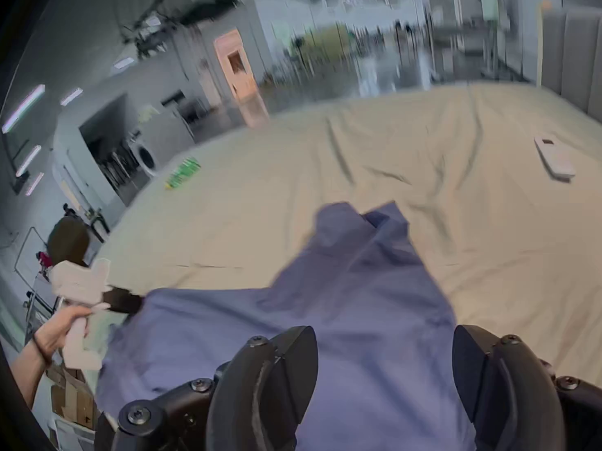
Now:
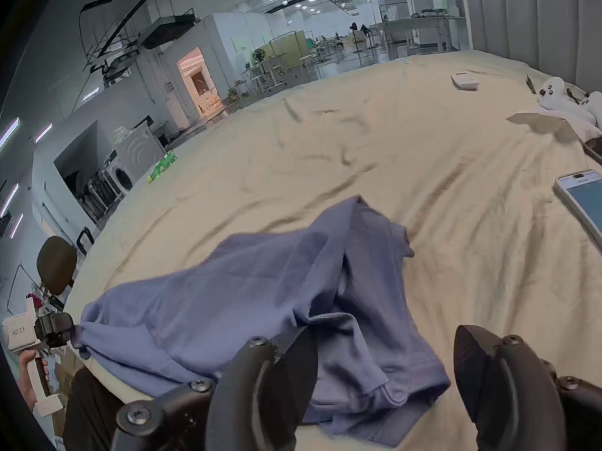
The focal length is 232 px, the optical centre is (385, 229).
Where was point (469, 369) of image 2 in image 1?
on the gripper
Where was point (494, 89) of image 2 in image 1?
[587, 184]
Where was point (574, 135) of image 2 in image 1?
out of view
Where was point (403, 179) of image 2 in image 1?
hidden
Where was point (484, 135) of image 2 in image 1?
[584, 293]
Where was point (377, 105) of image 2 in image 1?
[457, 188]
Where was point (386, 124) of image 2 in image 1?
[476, 242]
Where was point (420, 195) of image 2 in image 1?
hidden
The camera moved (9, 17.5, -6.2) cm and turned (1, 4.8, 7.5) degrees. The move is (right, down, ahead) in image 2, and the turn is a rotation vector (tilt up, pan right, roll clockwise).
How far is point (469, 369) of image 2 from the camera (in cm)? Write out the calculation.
Same point in image 1: it moves with the camera, so can't triangulate
Estimated depth ≈ 8.5 cm
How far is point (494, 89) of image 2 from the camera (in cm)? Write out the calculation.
Same point in image 1: (587, 184)
Lens distortion: too large to triangulate
Estimated depth ≈ 39.7 cm
